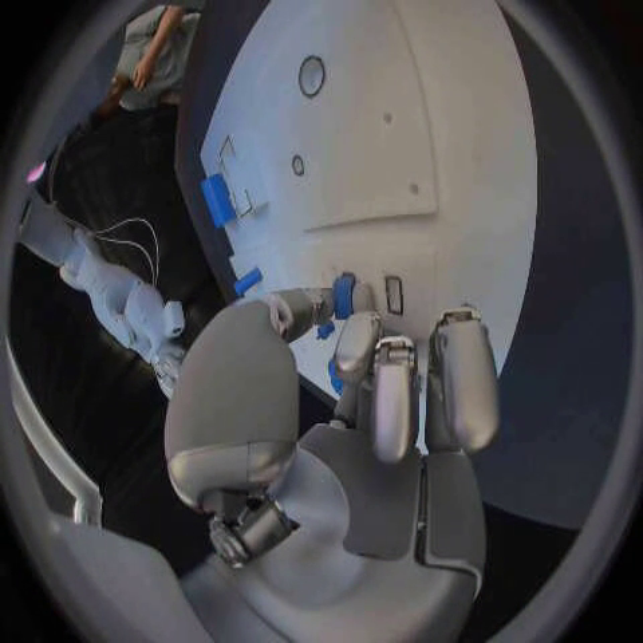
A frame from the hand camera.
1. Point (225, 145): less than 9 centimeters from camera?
Nope.
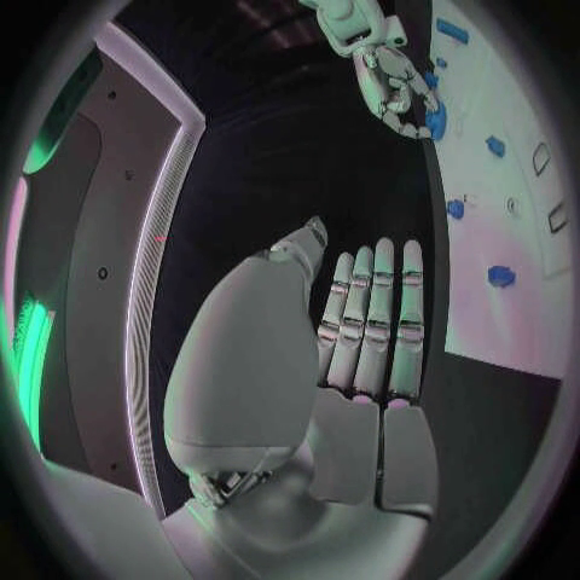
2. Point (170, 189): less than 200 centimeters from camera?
Yep.
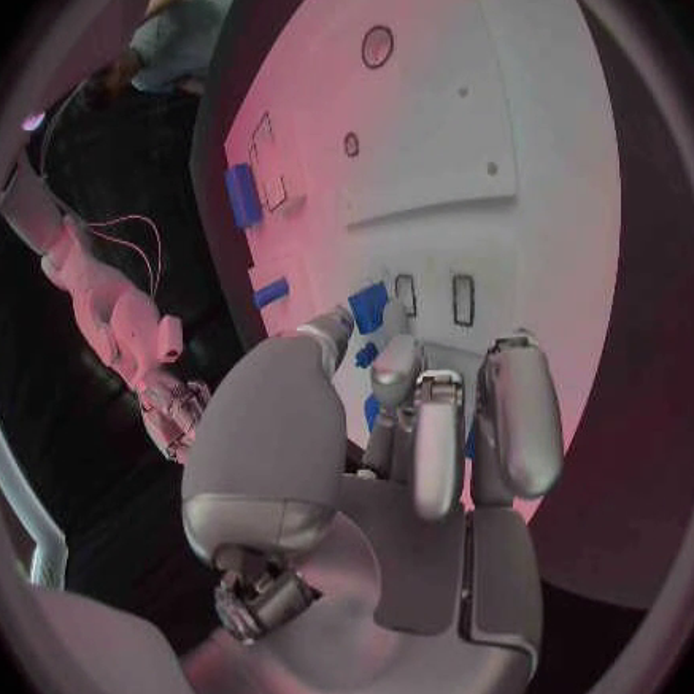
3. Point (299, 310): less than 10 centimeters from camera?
Nope.
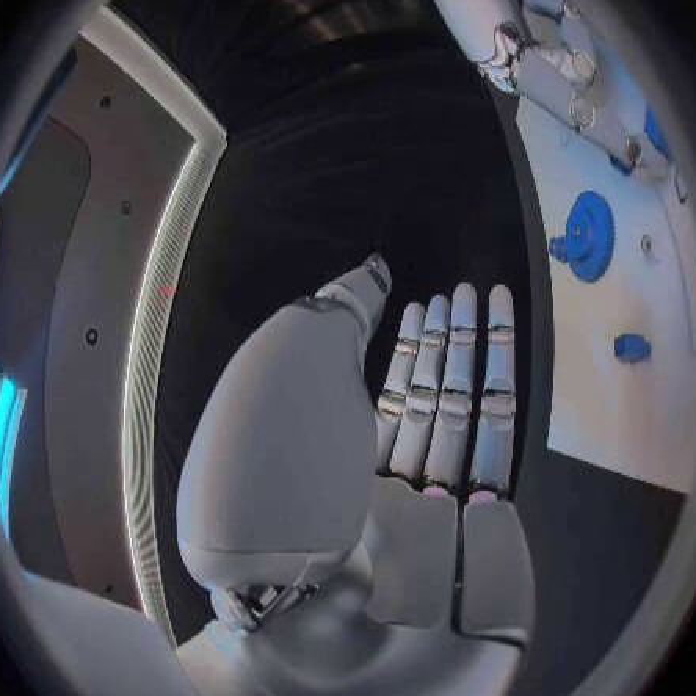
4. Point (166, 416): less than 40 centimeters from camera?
Nope.
